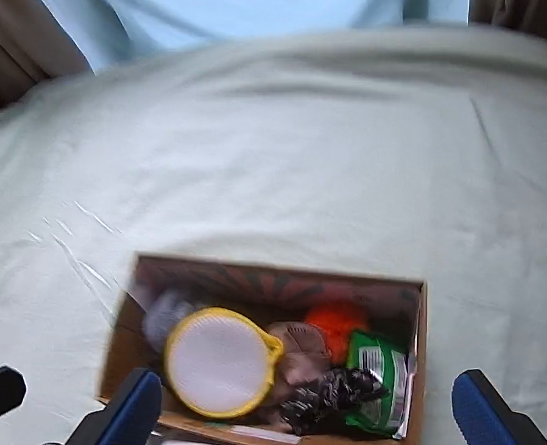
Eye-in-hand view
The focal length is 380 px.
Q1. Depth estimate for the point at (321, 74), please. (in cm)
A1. 63.6 cm

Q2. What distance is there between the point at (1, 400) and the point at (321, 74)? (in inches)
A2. 25.6 in

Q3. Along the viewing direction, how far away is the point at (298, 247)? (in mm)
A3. 476 mm

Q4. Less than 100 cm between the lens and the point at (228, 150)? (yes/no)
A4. yes

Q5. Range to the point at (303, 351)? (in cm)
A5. 36.0 cm

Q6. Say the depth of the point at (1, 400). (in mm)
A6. 115 mm

